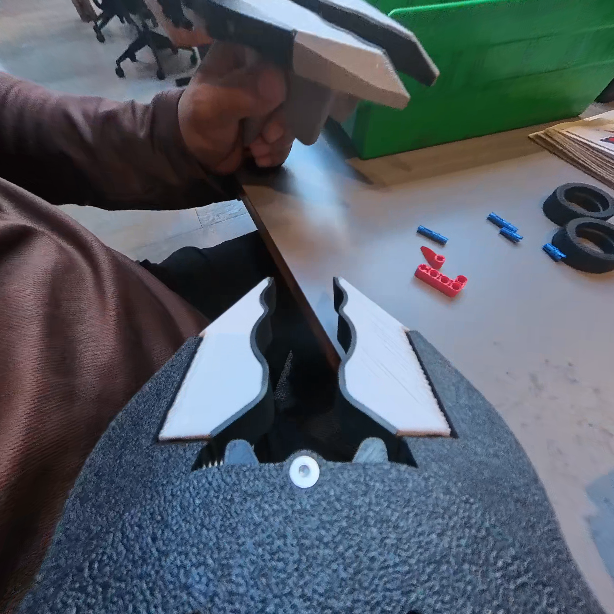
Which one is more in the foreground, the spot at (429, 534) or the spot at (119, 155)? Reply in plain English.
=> The spot at (429, 534), by the look of it.
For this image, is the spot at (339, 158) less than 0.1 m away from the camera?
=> Nope.
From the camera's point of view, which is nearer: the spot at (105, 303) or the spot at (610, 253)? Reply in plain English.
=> Pretty sure it's the spot at (105, 303).
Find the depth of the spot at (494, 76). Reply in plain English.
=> I'd estimate 0.220 m.
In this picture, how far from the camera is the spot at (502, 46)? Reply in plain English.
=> That's 0.201 m.
